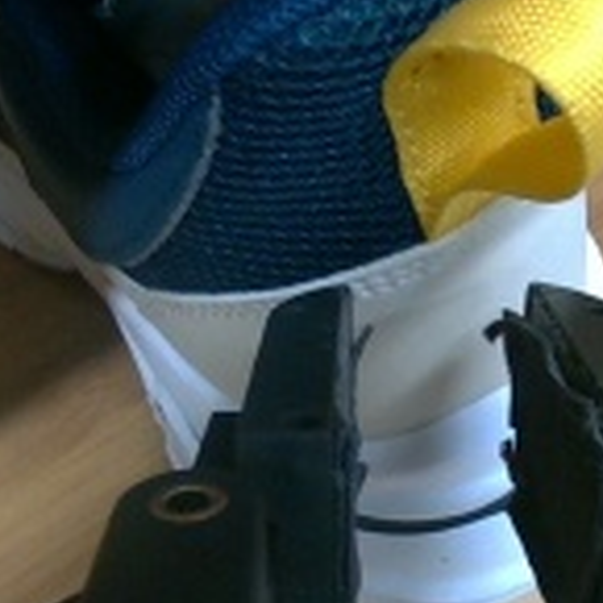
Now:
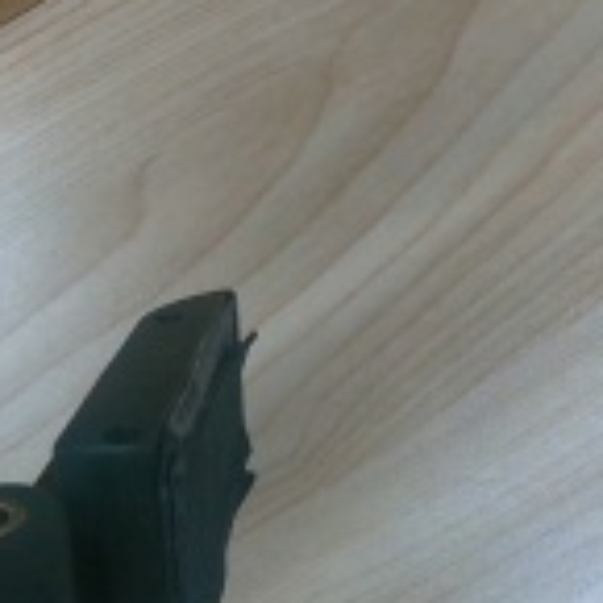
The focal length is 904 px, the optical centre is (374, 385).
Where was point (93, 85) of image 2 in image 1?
out of view
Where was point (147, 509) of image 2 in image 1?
on the gripper
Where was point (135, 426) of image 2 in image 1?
on the gripper
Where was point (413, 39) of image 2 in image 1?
out of view
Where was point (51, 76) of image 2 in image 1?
out of view
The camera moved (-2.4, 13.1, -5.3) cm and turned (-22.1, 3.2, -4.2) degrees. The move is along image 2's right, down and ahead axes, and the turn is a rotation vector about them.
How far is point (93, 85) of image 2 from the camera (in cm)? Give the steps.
Match in image 1: out of view, so can't triangulate
Depth ≈ 20.8 cm
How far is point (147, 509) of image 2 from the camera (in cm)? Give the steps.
Match in image 1: it moves with the camera, so can't triangulate
Depth ≈ 8.0 cm
